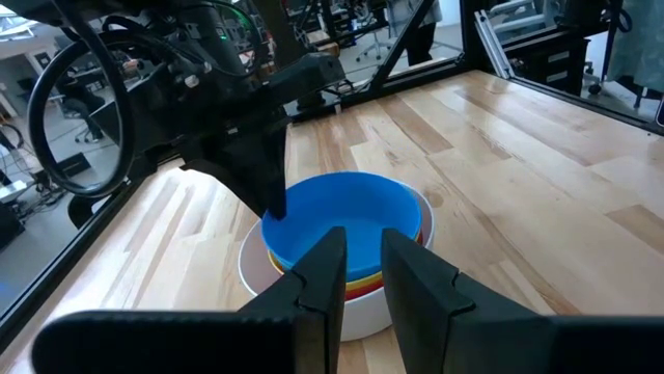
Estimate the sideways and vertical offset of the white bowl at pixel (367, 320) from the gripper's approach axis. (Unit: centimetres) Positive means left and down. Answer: -1.2, 10.5
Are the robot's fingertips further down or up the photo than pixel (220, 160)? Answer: down
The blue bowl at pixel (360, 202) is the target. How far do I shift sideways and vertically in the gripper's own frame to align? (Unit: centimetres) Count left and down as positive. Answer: -1.3, 6.0
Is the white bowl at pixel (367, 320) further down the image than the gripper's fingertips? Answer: yes
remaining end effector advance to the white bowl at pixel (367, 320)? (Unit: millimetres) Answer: 88
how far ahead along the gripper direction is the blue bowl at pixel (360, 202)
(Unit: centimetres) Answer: 19.1
